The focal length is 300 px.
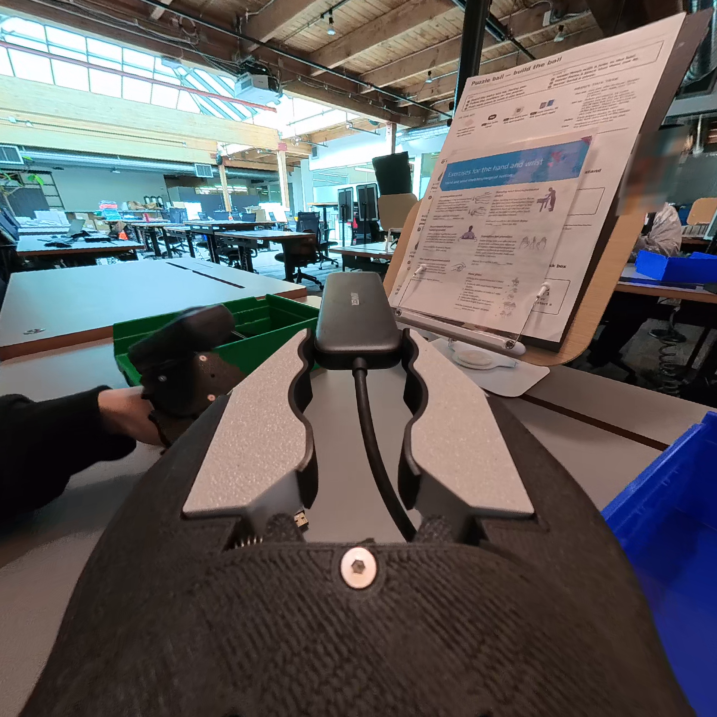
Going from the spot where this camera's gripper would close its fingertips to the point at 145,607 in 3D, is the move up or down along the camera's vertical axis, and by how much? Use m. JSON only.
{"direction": "down", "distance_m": 0.052}

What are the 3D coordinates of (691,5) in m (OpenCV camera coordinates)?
(3.057, -3.235, 2.759)

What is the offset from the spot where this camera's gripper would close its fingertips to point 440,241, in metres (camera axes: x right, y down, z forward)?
(0.140, -0.184, 0.357)

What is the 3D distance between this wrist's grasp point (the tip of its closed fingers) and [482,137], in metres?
0.536

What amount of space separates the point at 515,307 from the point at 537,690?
0.438m

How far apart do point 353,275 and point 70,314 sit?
3.087 ft

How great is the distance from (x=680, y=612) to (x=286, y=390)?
331 mm

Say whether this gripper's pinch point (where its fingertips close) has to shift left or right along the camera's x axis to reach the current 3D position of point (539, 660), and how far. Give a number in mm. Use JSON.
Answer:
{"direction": "right", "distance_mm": 24}

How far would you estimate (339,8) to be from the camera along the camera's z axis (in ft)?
13.174

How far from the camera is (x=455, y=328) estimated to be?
449 mm

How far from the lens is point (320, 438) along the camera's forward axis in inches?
15.24

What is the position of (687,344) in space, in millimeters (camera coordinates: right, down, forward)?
(2648, -113, 2422)

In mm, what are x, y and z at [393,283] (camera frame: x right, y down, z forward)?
(64, -139, 561)

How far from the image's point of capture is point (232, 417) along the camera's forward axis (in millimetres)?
84

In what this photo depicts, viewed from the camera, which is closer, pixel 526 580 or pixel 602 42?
pixel 526 580

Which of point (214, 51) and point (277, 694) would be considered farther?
point (214, 51)

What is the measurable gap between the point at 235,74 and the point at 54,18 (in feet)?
6.521

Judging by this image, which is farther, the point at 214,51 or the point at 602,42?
the point at 214,51

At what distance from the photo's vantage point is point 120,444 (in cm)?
29.5

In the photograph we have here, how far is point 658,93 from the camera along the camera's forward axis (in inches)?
14.28

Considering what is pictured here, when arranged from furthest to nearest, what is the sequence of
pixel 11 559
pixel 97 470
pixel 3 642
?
1. pixel 97 470
2. pixel 11 559
3. pixel 3 642

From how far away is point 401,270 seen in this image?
553 millimetres

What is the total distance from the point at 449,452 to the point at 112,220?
6.497 m

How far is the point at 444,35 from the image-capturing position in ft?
15.192

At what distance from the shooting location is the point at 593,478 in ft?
1.079

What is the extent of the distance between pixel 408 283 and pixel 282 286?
0.640m

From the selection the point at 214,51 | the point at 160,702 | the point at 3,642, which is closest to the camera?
the point at 160,702
